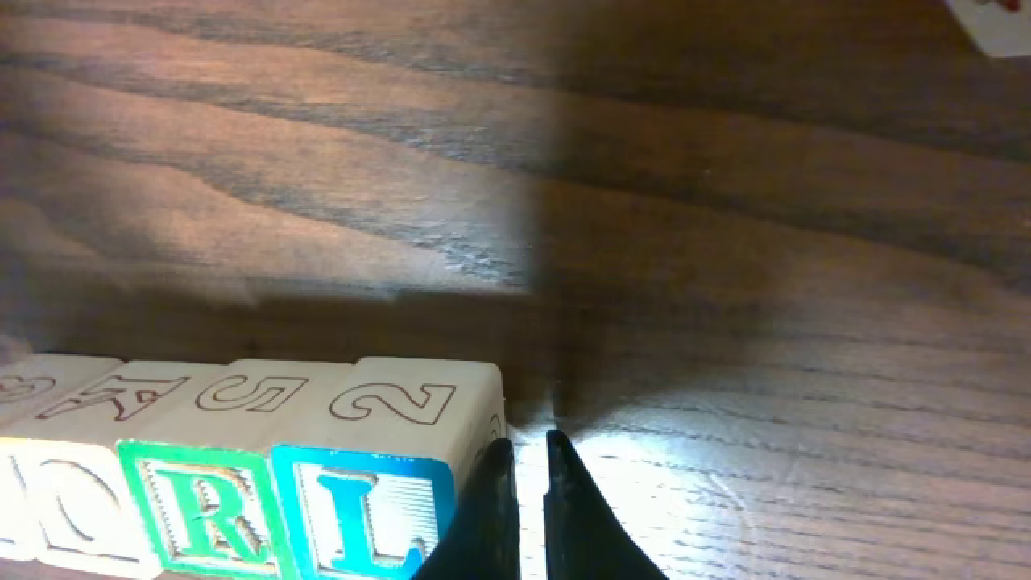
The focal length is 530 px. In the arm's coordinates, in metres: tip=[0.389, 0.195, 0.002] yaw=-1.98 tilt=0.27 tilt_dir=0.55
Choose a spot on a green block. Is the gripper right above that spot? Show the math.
Green block: pixel (202, 488)
Where the gripper would land: (522, 443)
Offset right in the image ≈ -0.046 m
Offset up in the image ≈ 0.005 m (measured parallel to the ground, though from here the point appears below the landing spot)
Image right, in the arm's axes = (cos(yaw), sin(yaw)) = (cos(-1.98), sin(-1.98)) = (-0.398, -0.917)
Image up, in the arm's axes = (-sin(yaw), cos(yaw)) = (0.917, -0.398)
Move = offset right · image right + offset up · image up = -0.046 · (-0.398, -0.917) + 0.005 · (0.917, -0.398) = (0.023, 0.040) m
Target = tip + move = (0.389, 0.195) + (0.023, 0.040) = (0.412, 0.235) m
Distance to move = √(0.023² + 0.040²) = 0.046 m
Lined up (within 0.02 m)? 0.046 ≥ 0.02, so no
